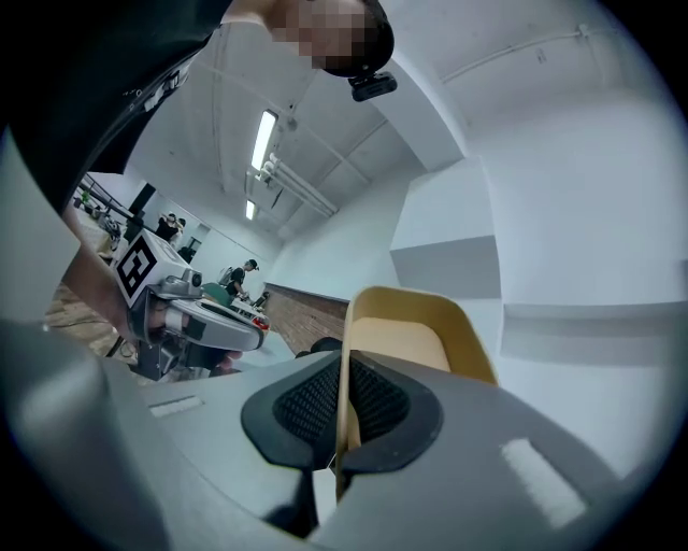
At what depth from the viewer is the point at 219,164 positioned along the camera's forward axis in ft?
9.782

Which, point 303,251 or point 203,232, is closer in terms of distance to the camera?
point 303,251

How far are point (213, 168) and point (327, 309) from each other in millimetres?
4953

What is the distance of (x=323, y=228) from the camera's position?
2.483 meters

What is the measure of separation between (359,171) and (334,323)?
1845mm

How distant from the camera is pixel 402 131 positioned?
0.599 m

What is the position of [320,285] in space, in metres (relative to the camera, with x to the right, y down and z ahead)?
(-0.242, 0.115, 1.533)

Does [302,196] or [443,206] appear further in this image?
[302,196]

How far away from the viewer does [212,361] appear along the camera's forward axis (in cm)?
13.6

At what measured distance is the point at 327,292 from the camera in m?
1.365

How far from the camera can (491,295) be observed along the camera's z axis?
410 millimetres

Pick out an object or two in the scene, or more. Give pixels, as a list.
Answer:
- thin tan wall (414, 334)

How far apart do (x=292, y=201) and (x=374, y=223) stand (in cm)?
242.5

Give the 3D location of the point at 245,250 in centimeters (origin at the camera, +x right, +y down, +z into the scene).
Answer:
(-322.6, -75.2, 469.9)

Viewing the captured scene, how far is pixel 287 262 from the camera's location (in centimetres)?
333.0

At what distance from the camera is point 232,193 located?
412.4 centimetres

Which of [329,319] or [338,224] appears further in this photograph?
[338,224]

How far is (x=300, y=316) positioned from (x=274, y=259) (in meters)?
3.965
